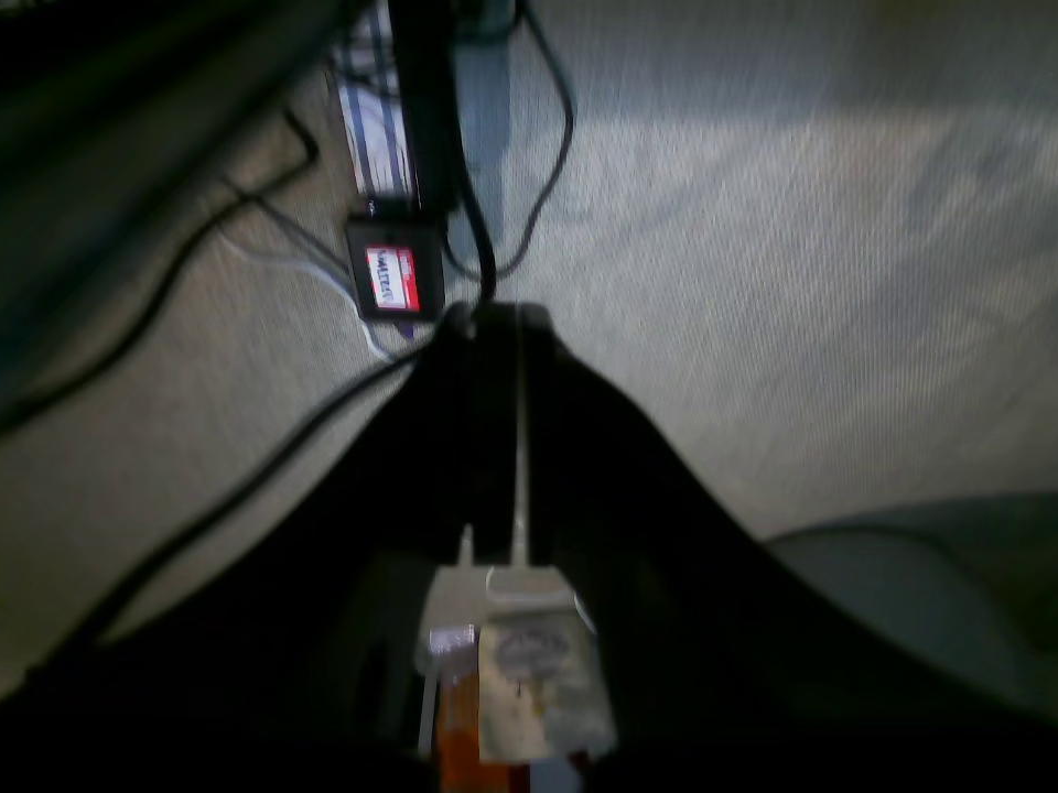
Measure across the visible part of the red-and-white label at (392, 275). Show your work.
True size ≈ 6.7 cm
Edge pixels: (388, 246), (397, 308)
Size in pixels = √((397 - 388)² + (308 - 246)²) = 63 px
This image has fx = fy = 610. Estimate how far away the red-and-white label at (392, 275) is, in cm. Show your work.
Depth = focal length × true size / size in pixels = 610 × 6.7 / 63 = 64.9 cm
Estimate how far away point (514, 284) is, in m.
0.681
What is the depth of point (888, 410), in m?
0.804
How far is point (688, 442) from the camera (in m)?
0.845
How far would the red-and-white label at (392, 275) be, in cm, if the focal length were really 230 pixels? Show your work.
Depth = focal length × true size / size in pixels = 230 × 6.7 / 63 = 24.5 cm
